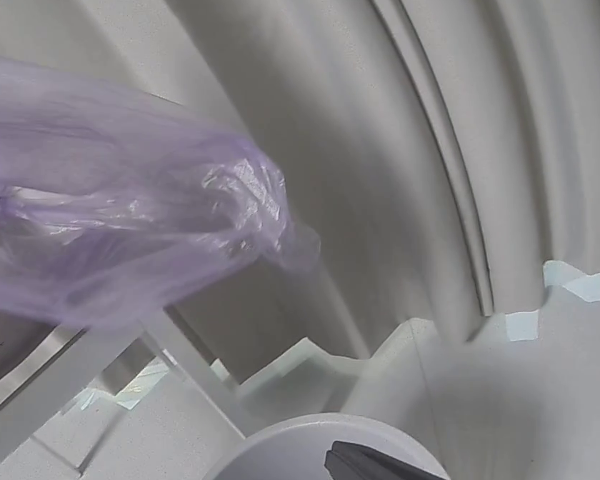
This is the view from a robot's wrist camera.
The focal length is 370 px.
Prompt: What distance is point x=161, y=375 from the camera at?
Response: ~81.2 cm

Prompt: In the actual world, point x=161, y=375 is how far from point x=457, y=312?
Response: ~65.3 cm

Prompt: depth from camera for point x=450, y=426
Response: ~49.2 cm

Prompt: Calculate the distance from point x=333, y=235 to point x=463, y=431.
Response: ~31.7 cm

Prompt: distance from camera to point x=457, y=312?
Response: ~52.8 cm

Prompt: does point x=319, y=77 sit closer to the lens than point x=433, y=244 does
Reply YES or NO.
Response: YES

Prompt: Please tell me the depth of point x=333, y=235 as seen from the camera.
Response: ~50.8 cm

